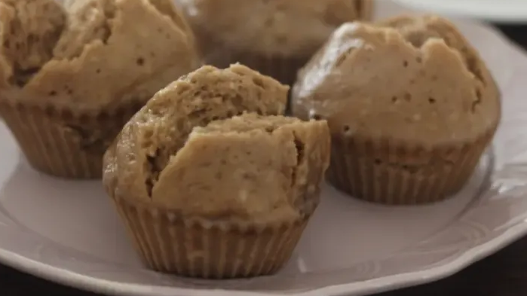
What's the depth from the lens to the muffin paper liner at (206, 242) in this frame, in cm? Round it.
39 centimeters.

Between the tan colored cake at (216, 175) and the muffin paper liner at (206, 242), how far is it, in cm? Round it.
2 centimeters.

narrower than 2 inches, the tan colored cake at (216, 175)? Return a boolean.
False

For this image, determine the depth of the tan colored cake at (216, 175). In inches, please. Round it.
15 inches.

